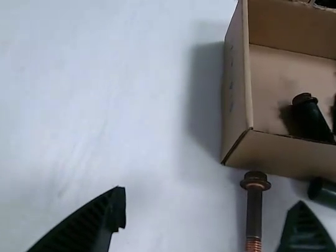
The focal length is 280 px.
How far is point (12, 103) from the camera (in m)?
0.232
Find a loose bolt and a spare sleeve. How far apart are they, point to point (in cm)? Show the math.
Loose bolt: pixel (252, 224), depth ~ 18.5 cm
Spare sleeve: pixel (325, 191), depth ~ 19.6 cm
Difference in the image plane ~ 5.9 cm
Depth difference = 19.6 - 18.5 = 1.1 cm
Distance = sqrt(difference in the image plane**2 + depth difference**2) = sqrt(5.9**2 + 1.1**2) = 6.0 cm
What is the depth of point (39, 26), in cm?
28.4
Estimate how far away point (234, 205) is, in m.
0.201
